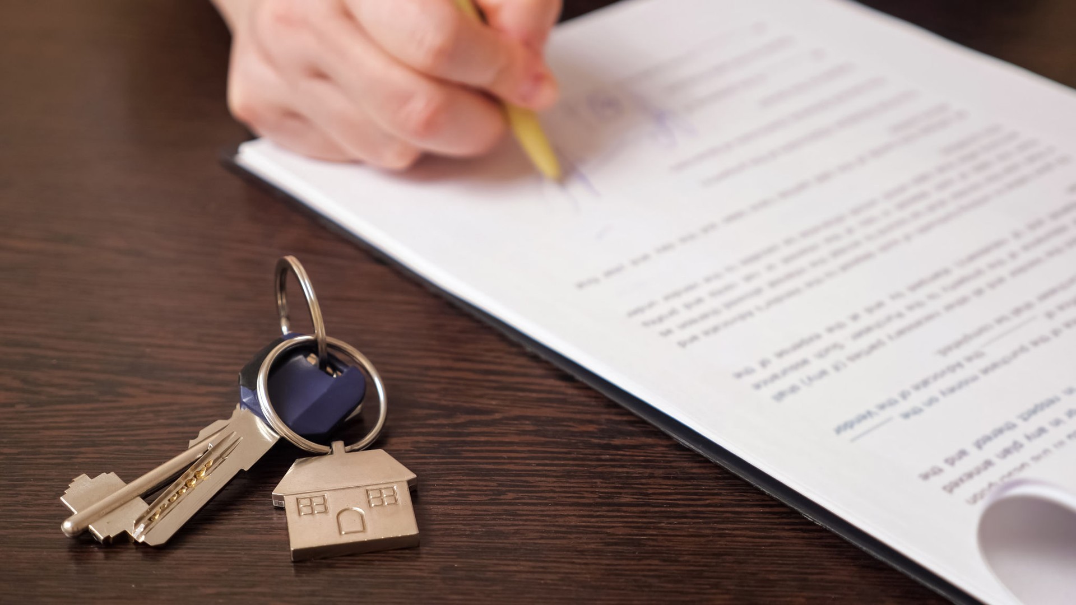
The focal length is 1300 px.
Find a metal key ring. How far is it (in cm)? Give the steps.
Position in the image: (287, 428)
Endpoints: (257, 381), (388, 408)
Size in the image = sqrt((388 - 257)**2 + (408 - 381)**2) = 134 px
Real size ~ 3.1 cm
Depth = focal length * real size / size in the image = 1300 * 3.1 / 134 = 30.1 cm
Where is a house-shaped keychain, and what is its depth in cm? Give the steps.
Position in the image: (348, 504)
Endpoints: (274, 505), (410, 502)
Size in the image = sqrt((410 - 274)**2 + (505 - 502)**2) = 136 px
Real size ~ 3.1 cm
Depth = focal length * real size / size in the image = 1300 * 3.1 / 136 = 29.6 cm
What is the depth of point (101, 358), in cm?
33.5
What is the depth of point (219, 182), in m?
0.407
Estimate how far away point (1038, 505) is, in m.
0.300
